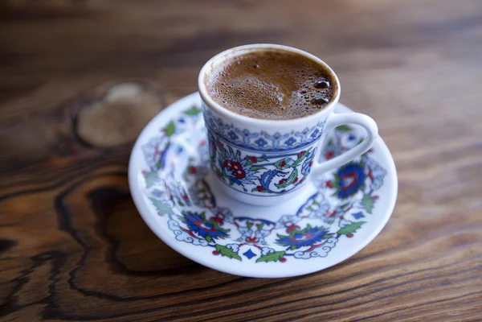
Judge whether the white ceramic saucer at pixel [247, 225] lies more than 10 inches away from the camera.

no

How far apart, point to point, are the white ceramic saucer at pixel [247, 225] and the surface at [142, 188]?

1.8 inches

Of the coffee foam and the surface at [86, 120], which has the smaller depth?

the coffee foam

Quick one: depth of the surface at [470, 253]?

8.3 inches

Need depth of the white ceramic cup at pixel [272, 142] from the camera.

7.8 inches

How far away from the viewer does the cup rim sit?

9.3 inches

From where this photo was taken, how far away is the surface at [114, 216]?

8.6 inches

